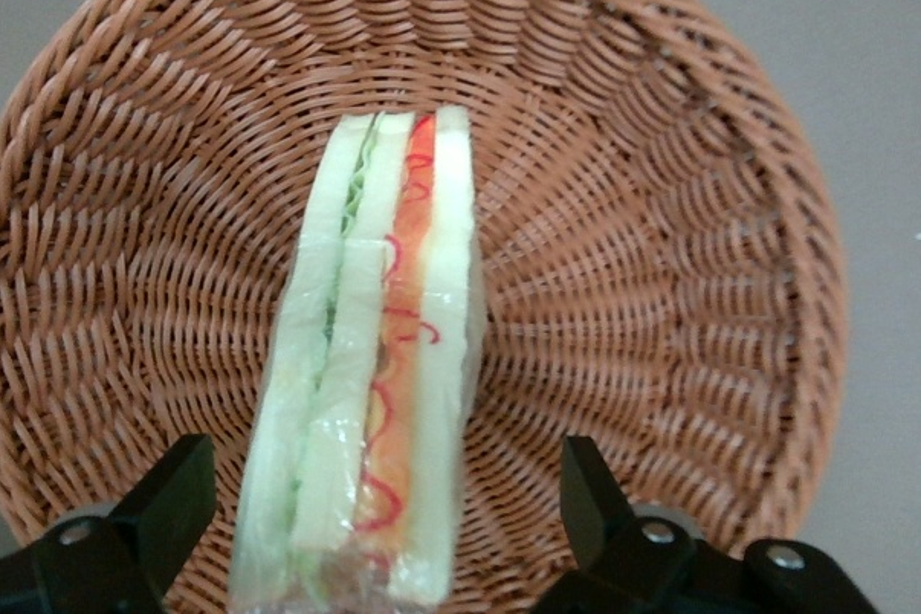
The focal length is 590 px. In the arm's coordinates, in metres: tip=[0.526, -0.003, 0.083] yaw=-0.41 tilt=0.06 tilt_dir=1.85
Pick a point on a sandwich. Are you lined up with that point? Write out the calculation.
Sandwich: at (379, 370)
Where the gripper would land: (392, 445)
Offset right in the picture ≈ -0.001 m
Offset up in the picture ≈ 0.027 m
Picture right, in the arm's axes = (cos(yaw), sin(yaw)) = (cos(-0.41), sin(-0.41)) = (0.917, -0.399)
Picture up, in the arm's axes = (-sin(yaw), cos(yaw)) = (0.399, 0.917)
Move = offset right × picture right + offset up × picture up = -0.001 × (0.917, -0.399) + 0.027 × (0.399, 0.917) = (0.010, 0.025) m
Target = tip + move = (0.526, -0.003) + (0.010, 0.025) = (0.536, 0.022) m
Length of the move = √(0.010² + 0.025²) = 0.027 m
Lined up (within 0.02 m)? 0.027 ≥ 0.02, so no
